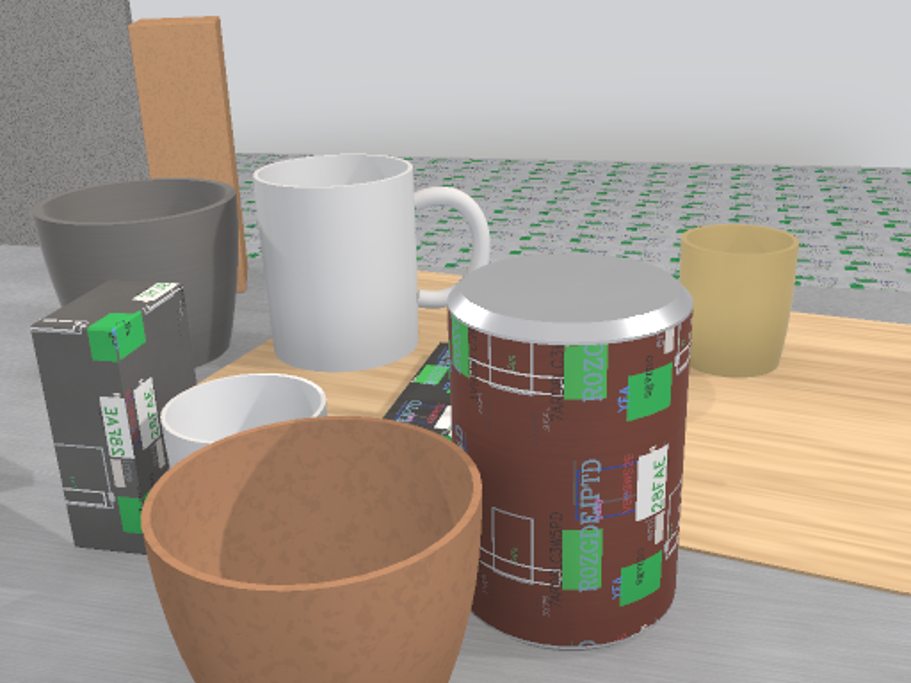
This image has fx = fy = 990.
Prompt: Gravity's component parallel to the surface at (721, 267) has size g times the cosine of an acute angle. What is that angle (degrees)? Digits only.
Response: 0

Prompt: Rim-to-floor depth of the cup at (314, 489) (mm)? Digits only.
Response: 65

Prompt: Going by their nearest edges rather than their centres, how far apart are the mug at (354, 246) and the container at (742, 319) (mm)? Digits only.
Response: 102

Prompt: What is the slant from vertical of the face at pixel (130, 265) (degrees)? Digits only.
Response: 5

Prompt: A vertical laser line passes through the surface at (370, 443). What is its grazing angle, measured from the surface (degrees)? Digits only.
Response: 2

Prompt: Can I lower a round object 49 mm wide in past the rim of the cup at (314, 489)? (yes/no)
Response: yes

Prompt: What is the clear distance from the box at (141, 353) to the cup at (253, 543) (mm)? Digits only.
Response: 57

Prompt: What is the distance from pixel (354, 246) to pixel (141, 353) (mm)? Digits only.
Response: 162

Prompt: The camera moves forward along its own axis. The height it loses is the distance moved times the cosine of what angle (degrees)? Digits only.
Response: 68

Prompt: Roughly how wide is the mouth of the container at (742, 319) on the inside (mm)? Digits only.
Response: 51

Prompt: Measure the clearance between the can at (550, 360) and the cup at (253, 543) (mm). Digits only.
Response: 4

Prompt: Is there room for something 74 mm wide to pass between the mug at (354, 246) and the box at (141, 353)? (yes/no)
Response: yes

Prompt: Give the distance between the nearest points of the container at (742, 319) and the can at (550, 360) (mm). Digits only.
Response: 154

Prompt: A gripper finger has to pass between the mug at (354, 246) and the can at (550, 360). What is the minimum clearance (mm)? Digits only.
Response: 171

